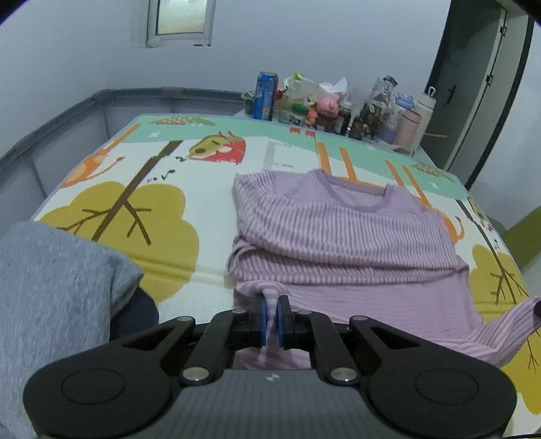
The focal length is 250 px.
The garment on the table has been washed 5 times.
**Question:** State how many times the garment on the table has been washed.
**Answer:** 5 times

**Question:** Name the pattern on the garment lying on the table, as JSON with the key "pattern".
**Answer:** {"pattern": "stripes"}

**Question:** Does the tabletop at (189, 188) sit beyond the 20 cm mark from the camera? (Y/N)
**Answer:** Y.

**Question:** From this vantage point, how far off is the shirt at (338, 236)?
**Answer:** About 37.4 cm.

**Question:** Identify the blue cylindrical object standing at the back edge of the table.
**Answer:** a drink can

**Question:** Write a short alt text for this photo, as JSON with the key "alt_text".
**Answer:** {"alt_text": "A striped long-sleeved shirt, partly folded, lies on a table with a colourful tree-patterned cover, with a black gripper in the foreground."}

